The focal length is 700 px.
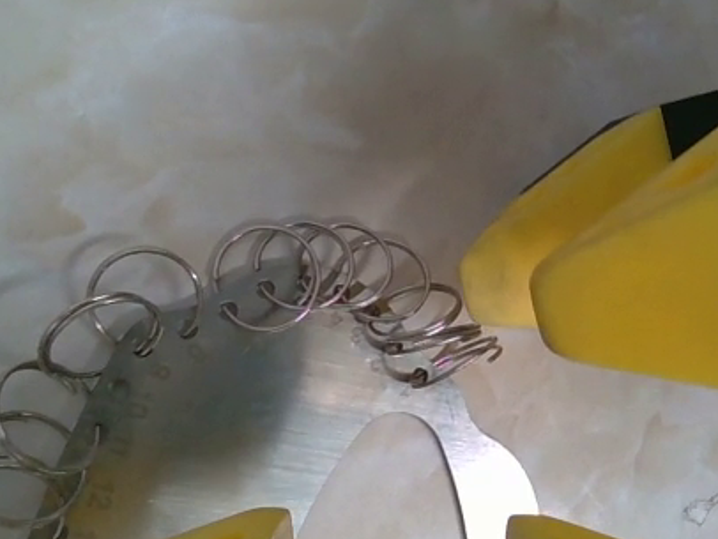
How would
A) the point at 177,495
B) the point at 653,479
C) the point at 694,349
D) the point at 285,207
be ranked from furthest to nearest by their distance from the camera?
the point at 653,479, the point at 285,207, the point at 177,495, the point at 694,349

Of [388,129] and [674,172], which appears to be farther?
[388,129]

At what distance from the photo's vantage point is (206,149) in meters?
0.164

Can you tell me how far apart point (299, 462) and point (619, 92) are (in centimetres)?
15.0

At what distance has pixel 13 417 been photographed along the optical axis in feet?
0.454

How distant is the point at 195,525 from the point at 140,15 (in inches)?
4.55

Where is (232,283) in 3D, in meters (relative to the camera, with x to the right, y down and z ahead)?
(-0.029, 0.003, 0.160)

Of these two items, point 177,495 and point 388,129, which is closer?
point 177,495

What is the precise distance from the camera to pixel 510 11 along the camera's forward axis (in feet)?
0.678

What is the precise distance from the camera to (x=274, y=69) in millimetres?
175

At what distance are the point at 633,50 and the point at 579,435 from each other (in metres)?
0.126

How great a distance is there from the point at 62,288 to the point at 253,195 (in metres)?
0.047

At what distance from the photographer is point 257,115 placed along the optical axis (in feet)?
0.559

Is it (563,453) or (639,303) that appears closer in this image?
(639,303)

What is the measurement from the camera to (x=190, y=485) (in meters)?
0.147

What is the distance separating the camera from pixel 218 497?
0.149m

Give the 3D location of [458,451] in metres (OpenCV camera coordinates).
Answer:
(0.025, 0.045, 0.171)

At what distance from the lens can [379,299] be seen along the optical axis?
17.2 centimetres

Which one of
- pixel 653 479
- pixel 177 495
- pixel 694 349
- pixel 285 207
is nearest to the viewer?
pixel 694 349

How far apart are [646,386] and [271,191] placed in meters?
0.120

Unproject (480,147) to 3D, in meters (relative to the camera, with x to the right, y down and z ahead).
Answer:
(0.034, -0.034, 0.192)

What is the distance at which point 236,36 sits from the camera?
0.173m

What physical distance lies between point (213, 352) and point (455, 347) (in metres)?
0.061
